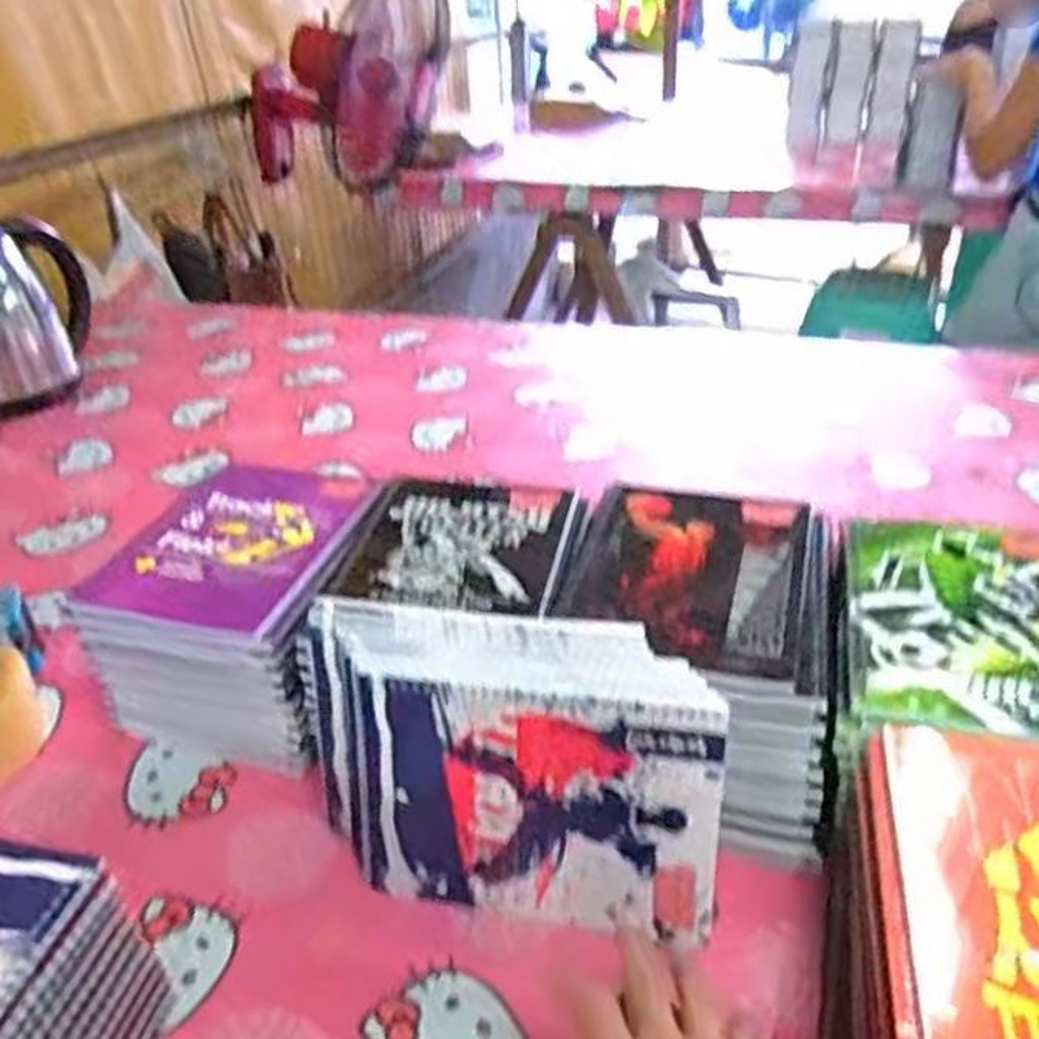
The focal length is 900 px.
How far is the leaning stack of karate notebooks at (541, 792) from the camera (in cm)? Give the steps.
Endpoints: (315, 754), (726, 754)
Physical size: about 23.9 cm
Apparent size = 726 - 315 = 411 px
Depth = focal length * physical size / apparent size = 900 * 23.9 / 411 = 52.3 cm
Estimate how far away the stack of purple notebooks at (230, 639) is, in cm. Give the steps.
Endpoints: (250, 465), (170, 749)
Physical size: about 22.2 cm
Apparent size = sqrt((250 - 170)^2 + (749 - 465)^2) = 295 px
Depth = focal length * physical size / apparent size = 900 * 22.2 / 295 = 67.7 cm
